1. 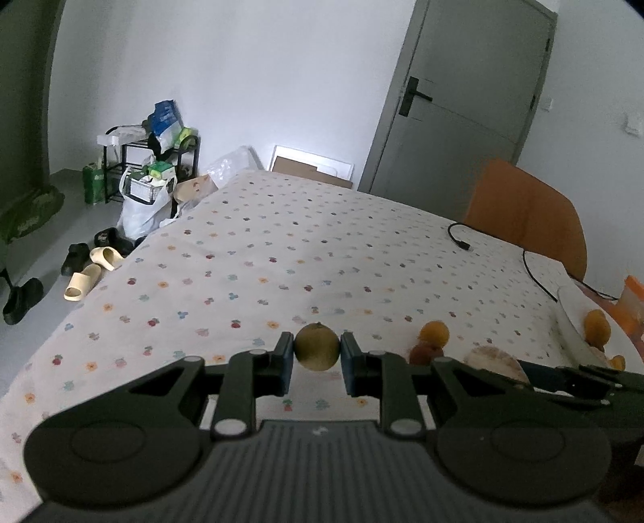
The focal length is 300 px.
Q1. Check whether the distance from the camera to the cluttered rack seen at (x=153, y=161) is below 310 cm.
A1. Yes.

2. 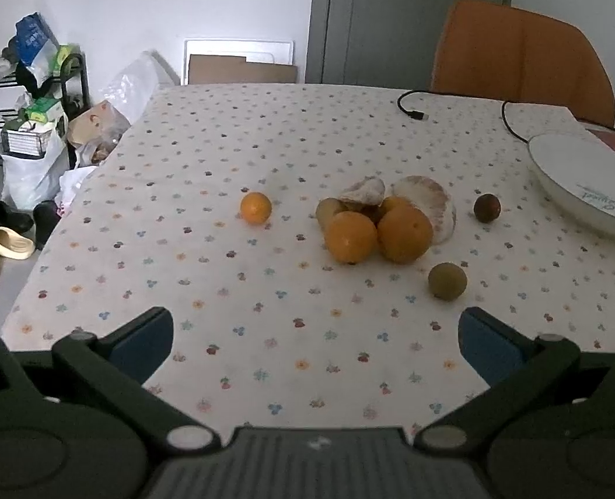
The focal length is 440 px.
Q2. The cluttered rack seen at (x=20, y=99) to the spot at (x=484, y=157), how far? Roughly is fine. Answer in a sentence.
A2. The cluttered rack seen at (x=20, y=99) and the spot at (x=484, y=157) sit about 186 cm from each other.

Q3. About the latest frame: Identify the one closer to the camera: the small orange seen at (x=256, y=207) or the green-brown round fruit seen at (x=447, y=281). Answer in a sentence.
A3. Between the green-brown round fruit seen at (x=447, y=281) and the small orange seen at (x=256, y=207), the nearer to the camera turns out to be the green-brown round fruit.

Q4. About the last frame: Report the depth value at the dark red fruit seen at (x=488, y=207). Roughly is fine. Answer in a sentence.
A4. From where the picture was taken, the dark red fruit seen at (x=488, y=207) is about 36 cm away.

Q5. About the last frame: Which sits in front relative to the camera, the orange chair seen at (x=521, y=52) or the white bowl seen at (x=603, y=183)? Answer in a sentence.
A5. When the orange chair seen at (x=521, y=52) and the white bowl seen at (x=603, y=183) are compared by distance to the camera, the closer is the white bowl.

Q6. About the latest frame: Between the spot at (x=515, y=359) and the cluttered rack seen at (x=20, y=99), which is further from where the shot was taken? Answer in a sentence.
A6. Checking the cluttered rack seen at (x=20, y=99) against the spot at (x=515, y=359), the farther from the camera turns out to be the cluttered rack seen at (x=20, y=99).

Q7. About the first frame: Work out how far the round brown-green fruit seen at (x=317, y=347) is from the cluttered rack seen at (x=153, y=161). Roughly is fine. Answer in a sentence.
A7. Going straight from the round brown-green fruit seen at (x=317, y=347) to the cluttered rack seen at (x=153, y=161) covers 173 cm.

